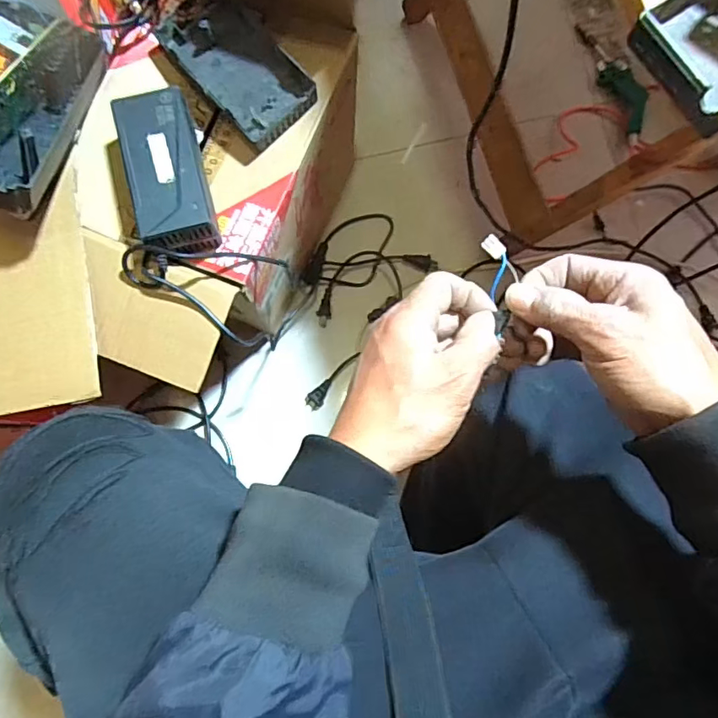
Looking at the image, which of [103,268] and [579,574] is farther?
[103,268]

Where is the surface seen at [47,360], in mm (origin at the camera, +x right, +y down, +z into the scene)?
(-304, 2, 516)

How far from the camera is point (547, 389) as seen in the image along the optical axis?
471mm

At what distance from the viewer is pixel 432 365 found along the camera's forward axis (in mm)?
296

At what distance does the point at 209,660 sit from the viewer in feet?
0.818

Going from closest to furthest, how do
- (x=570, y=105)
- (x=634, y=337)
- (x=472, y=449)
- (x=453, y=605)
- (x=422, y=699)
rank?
(x=634, y=337), (x=422, y=699), (x=453, y=605), (x=472, y=449), (x=570, y=105)

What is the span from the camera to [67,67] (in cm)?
51.3

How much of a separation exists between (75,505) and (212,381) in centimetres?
51.6

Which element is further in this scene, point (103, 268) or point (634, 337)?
point (103, 268)

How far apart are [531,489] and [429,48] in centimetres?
76.8

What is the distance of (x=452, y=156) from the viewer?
2.842ft

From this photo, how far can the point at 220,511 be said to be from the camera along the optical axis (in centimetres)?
34.2

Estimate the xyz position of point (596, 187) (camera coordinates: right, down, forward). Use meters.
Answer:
(0.295, -0.214, 0.668)

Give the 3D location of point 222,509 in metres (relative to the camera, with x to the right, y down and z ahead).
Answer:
(-0.089, 0.097, 0.344)

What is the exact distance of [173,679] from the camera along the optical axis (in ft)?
0.815

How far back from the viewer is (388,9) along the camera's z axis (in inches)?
34.94

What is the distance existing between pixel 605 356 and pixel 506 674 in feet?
0.667

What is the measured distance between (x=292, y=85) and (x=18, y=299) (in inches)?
14.13

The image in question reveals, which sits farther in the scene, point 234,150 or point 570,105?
point 570,105

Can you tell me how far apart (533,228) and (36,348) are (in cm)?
60.6

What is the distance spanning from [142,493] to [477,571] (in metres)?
0.229

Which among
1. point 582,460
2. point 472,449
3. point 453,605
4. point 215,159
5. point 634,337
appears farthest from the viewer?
point 215,159

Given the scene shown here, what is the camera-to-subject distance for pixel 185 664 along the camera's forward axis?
250mm
